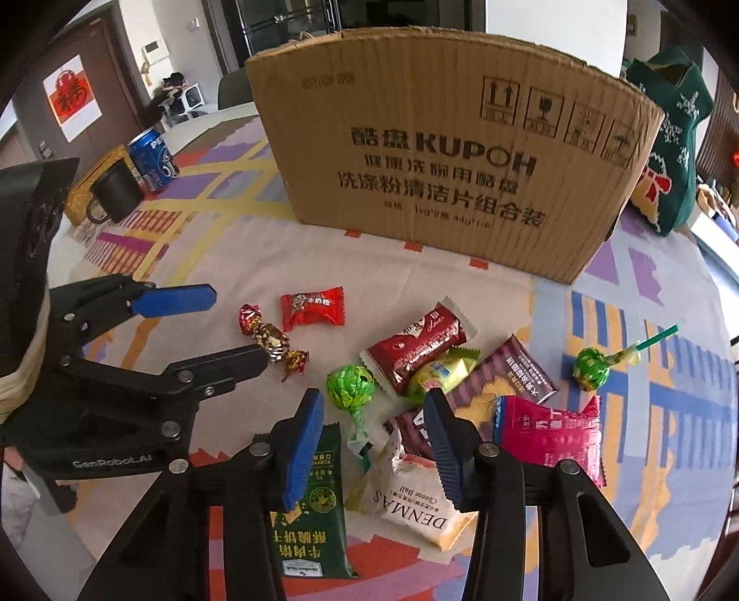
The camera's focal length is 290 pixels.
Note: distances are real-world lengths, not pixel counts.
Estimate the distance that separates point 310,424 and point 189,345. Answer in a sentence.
In the real scene, point 310,424 and point 189,345 are separated by 14.8 centimeters, point to point.
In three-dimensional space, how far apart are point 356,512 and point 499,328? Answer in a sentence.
The Euclidean distance from point 356,512 to point 499,328 measures 13.6 centimeters.
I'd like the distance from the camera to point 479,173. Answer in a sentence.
The camera sees point 479,173 at a depth of 13.2 centimeters.
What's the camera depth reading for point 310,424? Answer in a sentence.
The camera sees point 310,424 at a depth of 9.3 centimeters.
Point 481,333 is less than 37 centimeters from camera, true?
yes
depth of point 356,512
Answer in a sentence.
Point 356,512 is at a depth of 12.2 centimeters.
